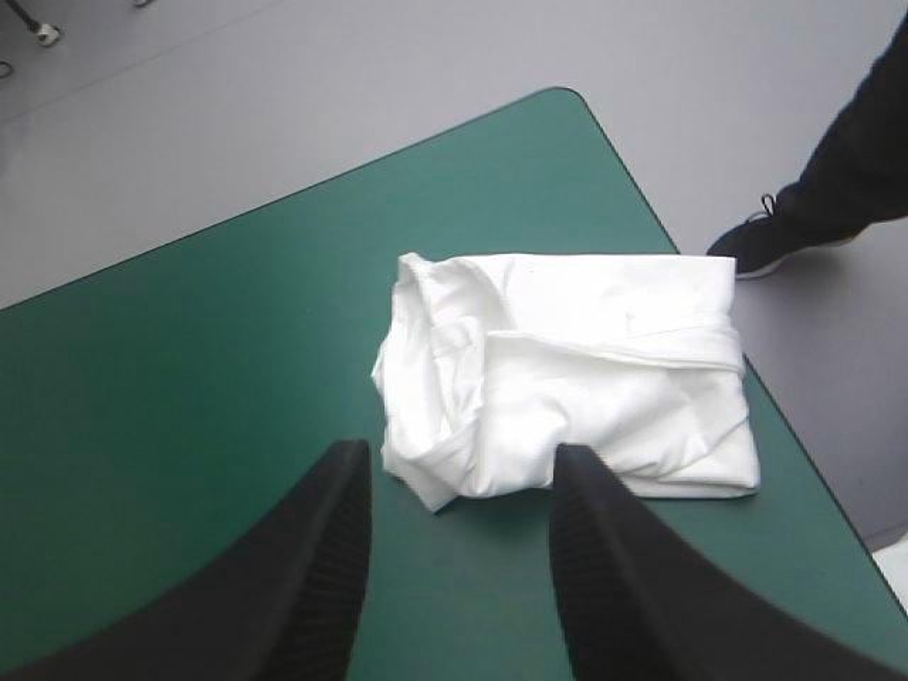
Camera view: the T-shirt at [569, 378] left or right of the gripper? Right
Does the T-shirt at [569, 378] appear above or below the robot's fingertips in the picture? Above
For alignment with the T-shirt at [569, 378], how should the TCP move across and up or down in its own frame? Right: 0.077 m, down: 0.140 m
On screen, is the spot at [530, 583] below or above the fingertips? Below
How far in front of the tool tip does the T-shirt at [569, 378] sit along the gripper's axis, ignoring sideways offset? ~0.326 m
